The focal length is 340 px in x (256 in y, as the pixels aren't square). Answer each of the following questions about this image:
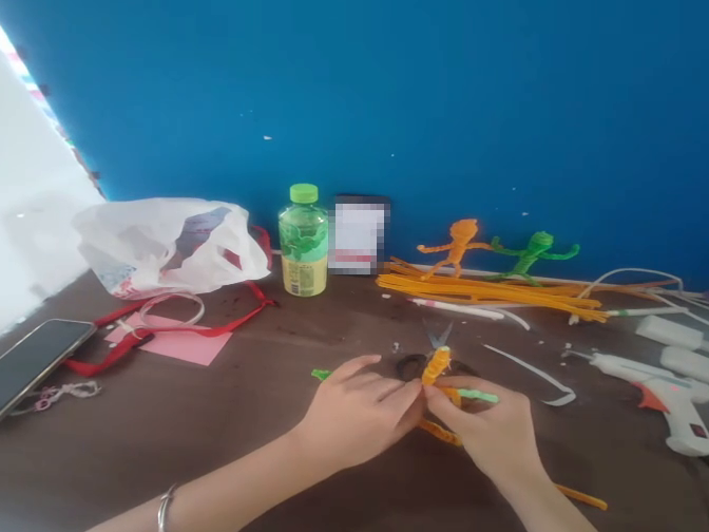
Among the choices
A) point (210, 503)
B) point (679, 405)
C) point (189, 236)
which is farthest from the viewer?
point (189, 236)

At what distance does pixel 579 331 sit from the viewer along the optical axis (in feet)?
1.57

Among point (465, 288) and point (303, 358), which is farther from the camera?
point (465, 288)

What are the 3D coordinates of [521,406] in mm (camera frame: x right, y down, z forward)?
(131, 148, 277)

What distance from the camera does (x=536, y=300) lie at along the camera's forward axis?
508mm

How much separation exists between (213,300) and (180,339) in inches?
3.47

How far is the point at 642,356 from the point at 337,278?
16.05 inches

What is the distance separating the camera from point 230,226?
363mm

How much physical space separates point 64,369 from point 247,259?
271 mm

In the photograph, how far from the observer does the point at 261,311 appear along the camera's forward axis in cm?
45.4

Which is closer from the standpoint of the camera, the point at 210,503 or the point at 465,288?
the point at 210,503

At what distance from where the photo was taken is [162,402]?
322mm

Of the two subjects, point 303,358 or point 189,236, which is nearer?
point 303,358

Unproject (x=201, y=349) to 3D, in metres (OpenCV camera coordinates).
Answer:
(-0.188, 0.136, 0.389)

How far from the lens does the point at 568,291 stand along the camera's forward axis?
0.54 meters

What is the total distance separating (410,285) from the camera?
51.7 centimetres

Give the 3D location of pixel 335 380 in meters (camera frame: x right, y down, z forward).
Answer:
(-0.017, 0.128, 0.276)

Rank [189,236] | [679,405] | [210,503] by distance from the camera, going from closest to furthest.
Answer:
1. [210,503]
2. [679,405]
3. [189,236]

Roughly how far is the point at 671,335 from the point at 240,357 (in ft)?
1.77

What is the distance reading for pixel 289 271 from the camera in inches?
17.53

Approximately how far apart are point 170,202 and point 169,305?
7.42 inches

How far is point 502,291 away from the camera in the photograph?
1.716ft

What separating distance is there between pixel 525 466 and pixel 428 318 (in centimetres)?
24.1
